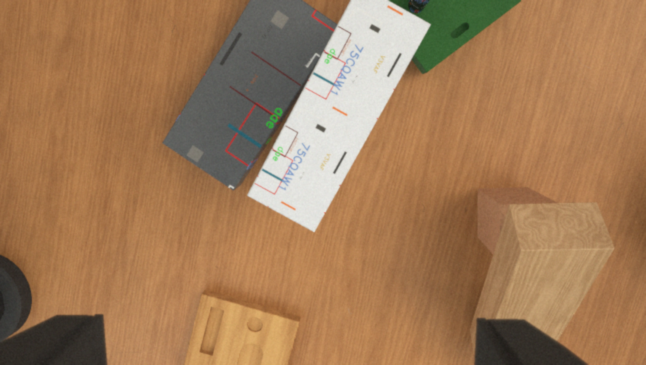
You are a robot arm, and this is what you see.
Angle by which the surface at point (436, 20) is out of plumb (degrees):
90°
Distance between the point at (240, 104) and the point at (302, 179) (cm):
16.7 centimeters
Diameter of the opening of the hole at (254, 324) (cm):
1.5 centimeters
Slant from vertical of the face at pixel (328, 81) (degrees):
90°
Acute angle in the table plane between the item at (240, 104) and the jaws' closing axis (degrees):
56°
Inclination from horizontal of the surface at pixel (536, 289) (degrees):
41°
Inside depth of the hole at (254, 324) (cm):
0.3 centimeters
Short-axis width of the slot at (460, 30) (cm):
0.6 centimeters
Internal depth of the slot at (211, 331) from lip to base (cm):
0.6 centimeters
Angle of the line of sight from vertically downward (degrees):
9°
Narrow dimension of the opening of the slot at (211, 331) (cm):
1.3 centimeters
